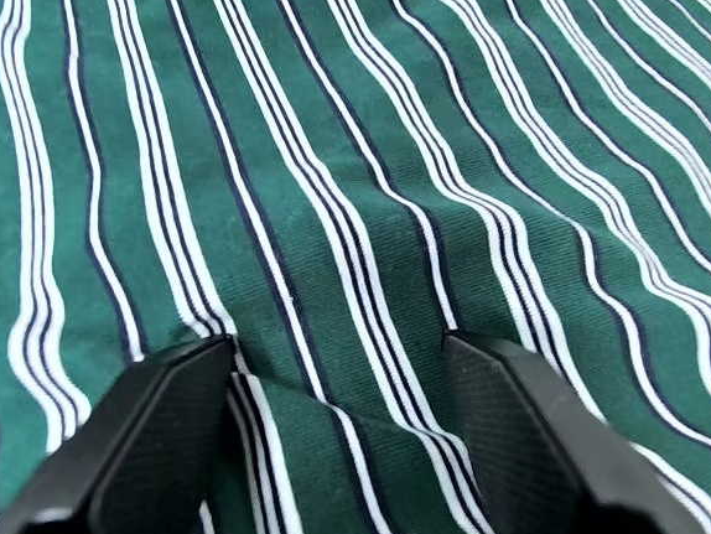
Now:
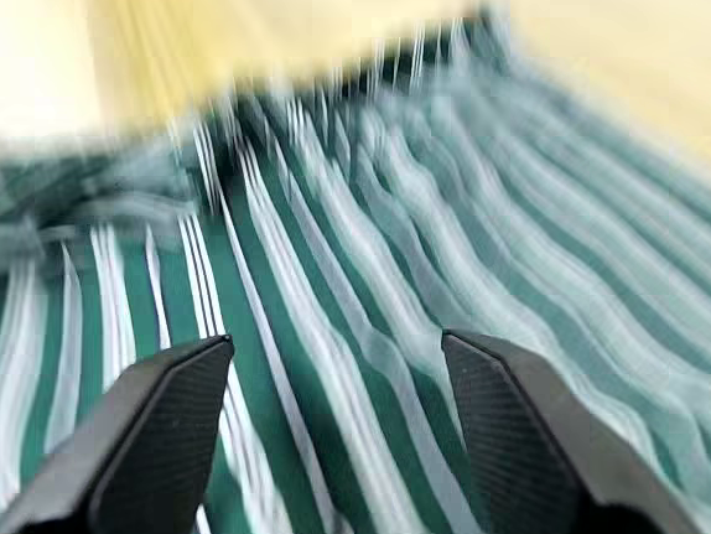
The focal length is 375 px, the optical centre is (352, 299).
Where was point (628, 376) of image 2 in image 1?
[706, 265]
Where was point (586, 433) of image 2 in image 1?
on the gripper
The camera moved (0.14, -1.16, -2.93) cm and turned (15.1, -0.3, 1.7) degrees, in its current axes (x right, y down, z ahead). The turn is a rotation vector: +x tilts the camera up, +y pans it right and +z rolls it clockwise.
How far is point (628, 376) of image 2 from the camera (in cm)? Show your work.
Same point in image 1: (706, 265)
Lens distortion: small
With the camera's turn undone = (706, 265) rotated by (-15.1, 0.3, -1.7) degrees = (713, 354)
Disparity in x = 713 − 628 = 85 px
Pixels from centre = 713 − 352 = 361 px
Depth = (focal length × move right − pixels from centre × move ahead) / disparity = (375 × 0.14 − 361 × (-2.93)) / 85 = (52.5 − (-1057.73)) / 85 = 1110.23 / 85 = 13.1 cm
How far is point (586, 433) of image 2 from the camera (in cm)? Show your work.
Same point in image 1: it moves with the camera, so can't triangulate
Depth by eye ≈ 5.7 cm
